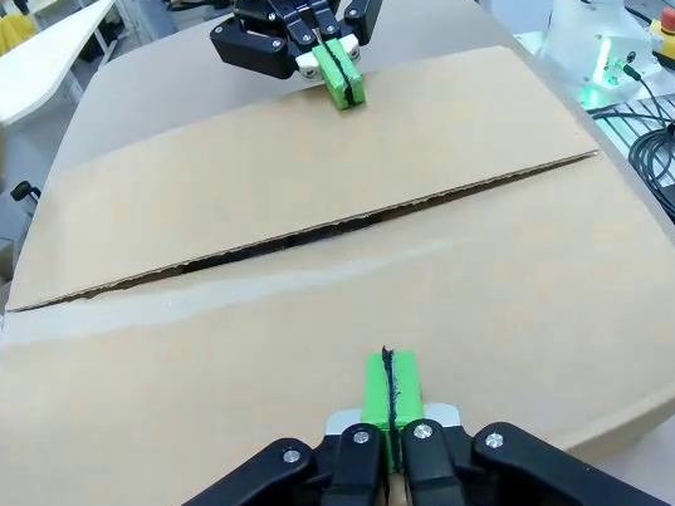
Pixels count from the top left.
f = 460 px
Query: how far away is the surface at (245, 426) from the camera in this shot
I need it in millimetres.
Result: Approximately 145 mm
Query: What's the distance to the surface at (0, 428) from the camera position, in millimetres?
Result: Approximately 158 mm
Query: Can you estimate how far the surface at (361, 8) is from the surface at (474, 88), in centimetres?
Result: Approximately 9.1 cm
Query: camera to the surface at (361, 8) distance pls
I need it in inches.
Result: Approximately 10.1 in
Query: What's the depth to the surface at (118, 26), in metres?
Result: Approximately 3.232 m
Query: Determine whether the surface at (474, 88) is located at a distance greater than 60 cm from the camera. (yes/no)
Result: No
